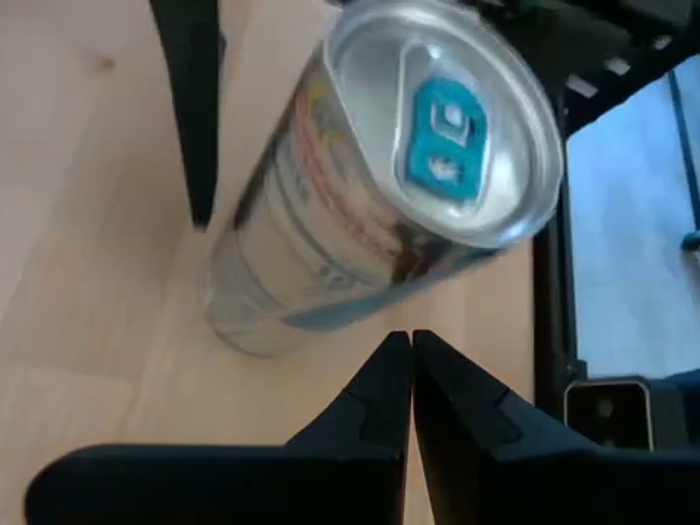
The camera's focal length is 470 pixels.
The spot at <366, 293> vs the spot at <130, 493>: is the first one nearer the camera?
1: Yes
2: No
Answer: 2
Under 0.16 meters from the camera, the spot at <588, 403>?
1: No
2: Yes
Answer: 1
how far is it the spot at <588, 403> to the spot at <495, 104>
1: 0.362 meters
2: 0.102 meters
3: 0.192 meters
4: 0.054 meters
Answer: 3
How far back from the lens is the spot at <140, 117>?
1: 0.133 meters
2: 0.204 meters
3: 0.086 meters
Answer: 2
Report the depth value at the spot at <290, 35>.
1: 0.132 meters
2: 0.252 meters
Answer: 2
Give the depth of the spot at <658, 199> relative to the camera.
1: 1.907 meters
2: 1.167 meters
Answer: 1
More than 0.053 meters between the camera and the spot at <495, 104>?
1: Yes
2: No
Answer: 1
